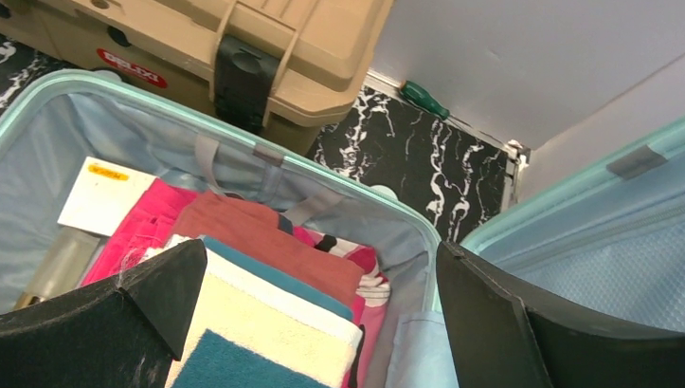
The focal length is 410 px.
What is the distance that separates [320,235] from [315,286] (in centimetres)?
8.3

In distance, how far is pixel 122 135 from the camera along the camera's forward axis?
16.66 inches

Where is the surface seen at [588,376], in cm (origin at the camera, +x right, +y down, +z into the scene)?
(3.7, 2.7, 6.1)

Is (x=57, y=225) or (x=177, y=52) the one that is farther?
(x=57, y=225)

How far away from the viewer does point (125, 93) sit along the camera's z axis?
374mm

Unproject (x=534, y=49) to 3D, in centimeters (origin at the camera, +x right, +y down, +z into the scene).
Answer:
(24.4, -18.3, 52.4)

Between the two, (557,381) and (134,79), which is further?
(134,79)

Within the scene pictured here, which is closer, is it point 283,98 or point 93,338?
point 93,338

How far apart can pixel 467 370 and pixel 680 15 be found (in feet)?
1.681

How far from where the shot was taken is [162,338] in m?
0.112

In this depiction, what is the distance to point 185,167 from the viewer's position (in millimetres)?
444

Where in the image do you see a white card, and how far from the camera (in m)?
[107, 193], 0.426 m

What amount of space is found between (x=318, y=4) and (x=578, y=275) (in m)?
0.302

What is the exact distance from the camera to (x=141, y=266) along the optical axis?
11.4cm

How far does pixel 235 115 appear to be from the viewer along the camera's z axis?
15.75 inches

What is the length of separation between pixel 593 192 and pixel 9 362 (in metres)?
0.355

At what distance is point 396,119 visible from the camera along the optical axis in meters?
0.608

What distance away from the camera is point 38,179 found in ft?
1.249
